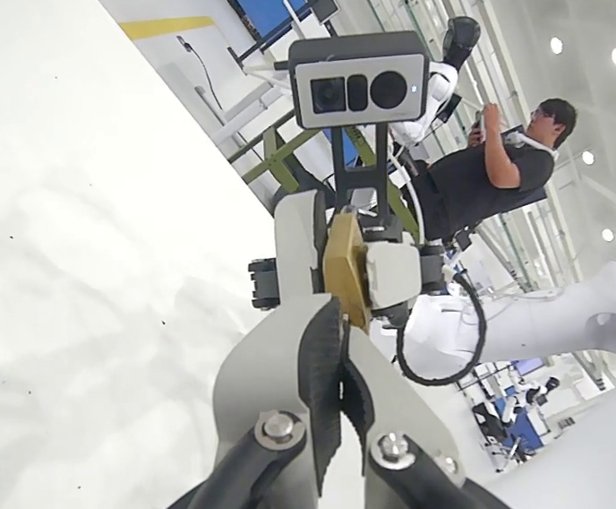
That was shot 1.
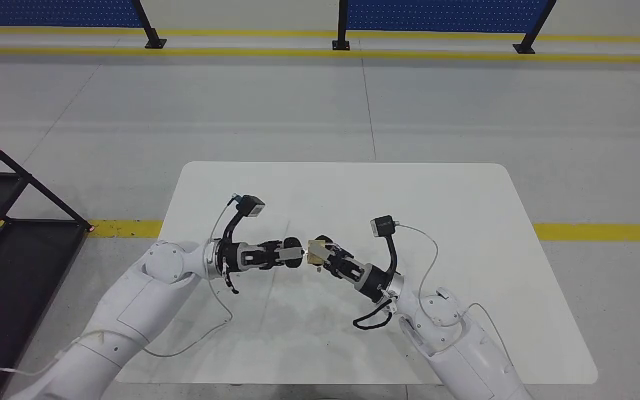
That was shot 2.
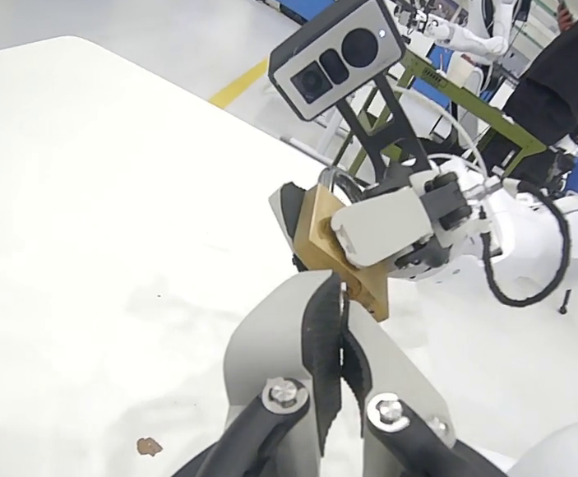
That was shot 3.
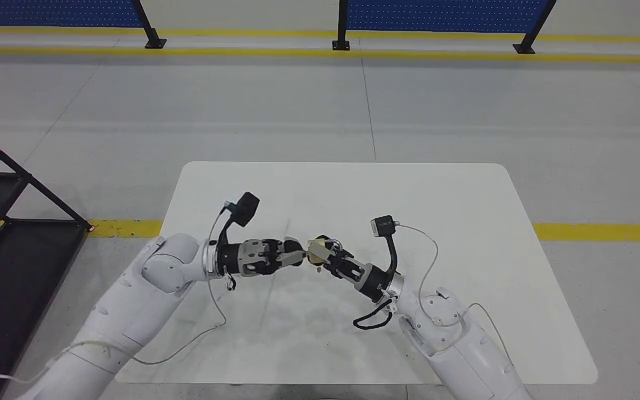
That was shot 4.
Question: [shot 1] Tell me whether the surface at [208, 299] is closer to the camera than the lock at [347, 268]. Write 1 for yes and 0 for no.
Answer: 0

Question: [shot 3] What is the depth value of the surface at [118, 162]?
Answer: 0.46 m

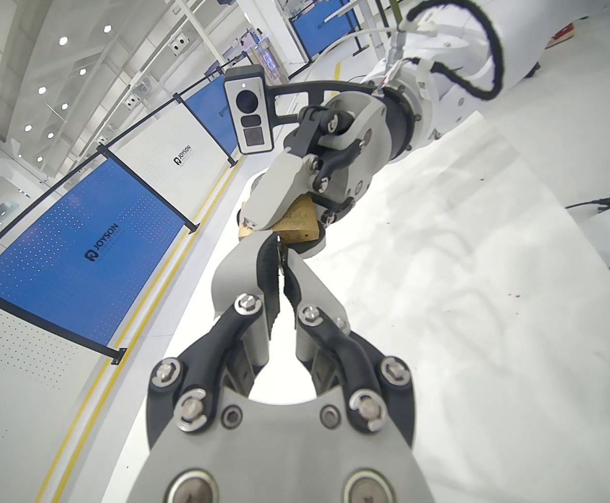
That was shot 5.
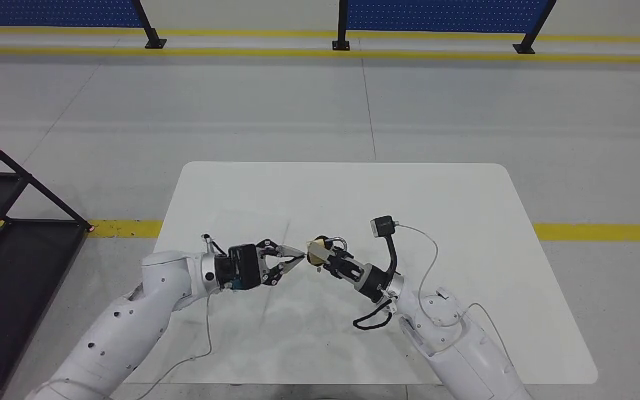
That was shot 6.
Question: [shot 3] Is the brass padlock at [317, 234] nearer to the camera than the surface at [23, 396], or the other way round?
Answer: the brass padlock at [317, 234]

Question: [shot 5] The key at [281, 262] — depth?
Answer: 0.12 m

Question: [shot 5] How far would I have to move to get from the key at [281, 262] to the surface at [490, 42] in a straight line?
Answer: 0.16 m

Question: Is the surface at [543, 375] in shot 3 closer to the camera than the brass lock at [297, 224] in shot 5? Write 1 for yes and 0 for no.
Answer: 0

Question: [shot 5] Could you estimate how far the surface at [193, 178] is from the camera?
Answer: 2.83 m

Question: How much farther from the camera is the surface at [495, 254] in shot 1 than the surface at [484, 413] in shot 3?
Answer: 4.22 m

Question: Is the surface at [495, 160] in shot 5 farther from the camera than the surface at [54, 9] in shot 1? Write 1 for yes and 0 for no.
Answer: 0

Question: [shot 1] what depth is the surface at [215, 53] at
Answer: 4.12 m

